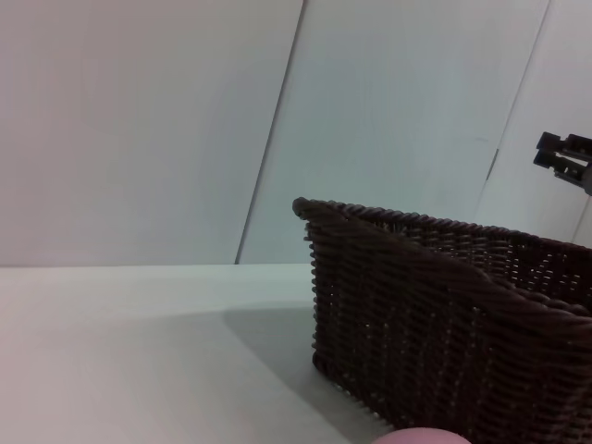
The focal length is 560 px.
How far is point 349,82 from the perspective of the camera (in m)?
0.630

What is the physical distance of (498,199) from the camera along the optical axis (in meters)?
0.873

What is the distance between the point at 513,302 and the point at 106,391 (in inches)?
10.27

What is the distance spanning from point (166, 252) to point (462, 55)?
43.6 cm

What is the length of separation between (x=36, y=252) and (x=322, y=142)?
1.048 ft

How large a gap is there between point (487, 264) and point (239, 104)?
310 mm

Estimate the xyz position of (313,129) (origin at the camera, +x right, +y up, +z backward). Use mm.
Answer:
(26, 106, -630)

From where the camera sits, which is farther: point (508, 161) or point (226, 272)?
point (508, 161)

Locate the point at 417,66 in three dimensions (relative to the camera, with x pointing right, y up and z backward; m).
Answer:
(0.152, 0.189, -0.675)

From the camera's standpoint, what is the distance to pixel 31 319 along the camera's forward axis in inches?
17.13

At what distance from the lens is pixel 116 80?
496mm

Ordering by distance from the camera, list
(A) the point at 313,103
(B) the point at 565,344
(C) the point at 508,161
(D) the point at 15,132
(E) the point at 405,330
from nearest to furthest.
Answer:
(B) the point at 565,344
(E) the point at 405,330
(D) the point at 15,132
(A) the point at 313,103
(C) the point at 508,161

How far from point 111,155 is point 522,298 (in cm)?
37.0

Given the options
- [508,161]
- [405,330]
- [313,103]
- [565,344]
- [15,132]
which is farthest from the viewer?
[508,161]

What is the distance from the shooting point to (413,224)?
531 millimetres

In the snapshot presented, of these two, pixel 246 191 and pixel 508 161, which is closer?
pixel 246 191

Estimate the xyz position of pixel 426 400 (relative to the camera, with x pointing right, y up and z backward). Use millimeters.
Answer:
(94, -121, -389)

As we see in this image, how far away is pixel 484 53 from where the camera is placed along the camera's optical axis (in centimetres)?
72.7

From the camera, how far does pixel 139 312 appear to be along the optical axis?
49.0cm

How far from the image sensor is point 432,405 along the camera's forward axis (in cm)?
38.5

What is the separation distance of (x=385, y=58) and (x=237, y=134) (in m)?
0.198

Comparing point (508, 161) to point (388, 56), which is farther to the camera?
point (508, 161)

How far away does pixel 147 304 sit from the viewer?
1.665 ft
